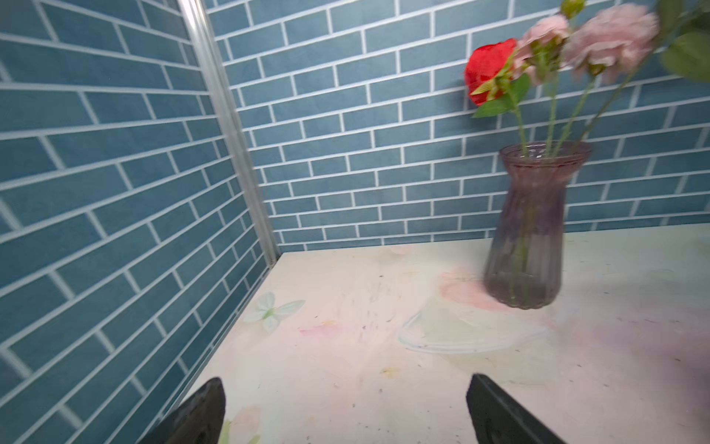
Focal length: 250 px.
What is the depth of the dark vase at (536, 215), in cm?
34.1
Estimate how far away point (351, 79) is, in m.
0.513
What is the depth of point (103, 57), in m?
0.340
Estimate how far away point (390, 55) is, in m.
0.484
